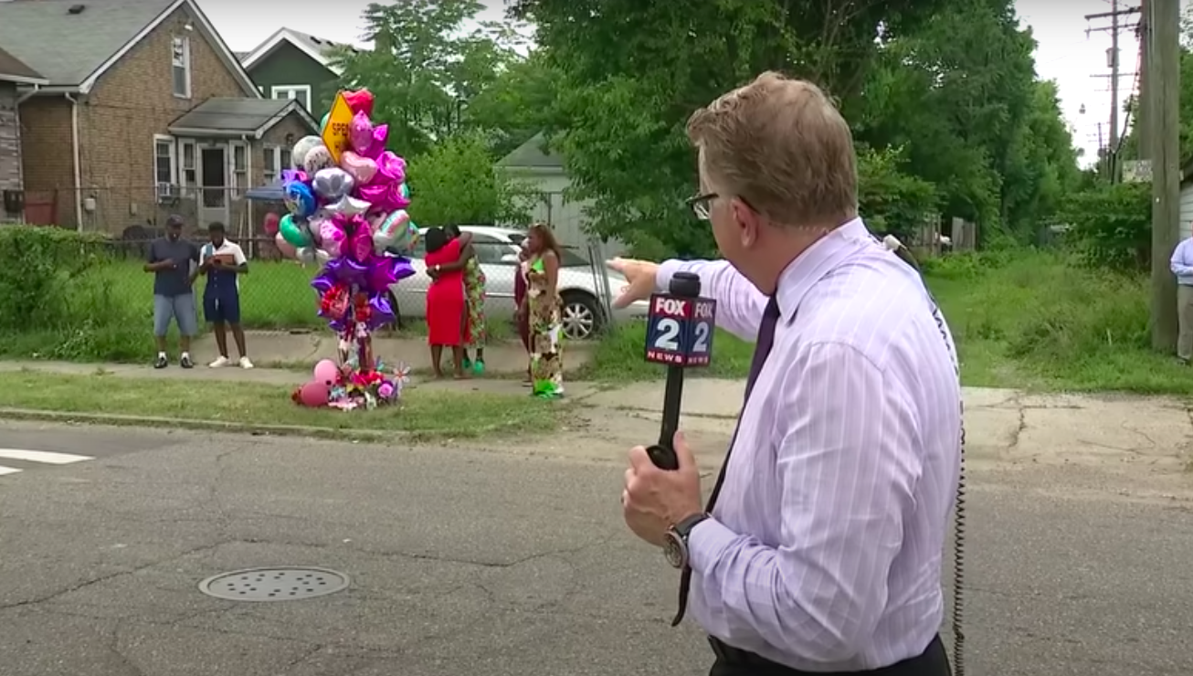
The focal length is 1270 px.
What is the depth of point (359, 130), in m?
10.62
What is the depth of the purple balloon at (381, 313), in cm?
1129.7
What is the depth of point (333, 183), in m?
10.63
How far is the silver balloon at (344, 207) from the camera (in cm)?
1068.0
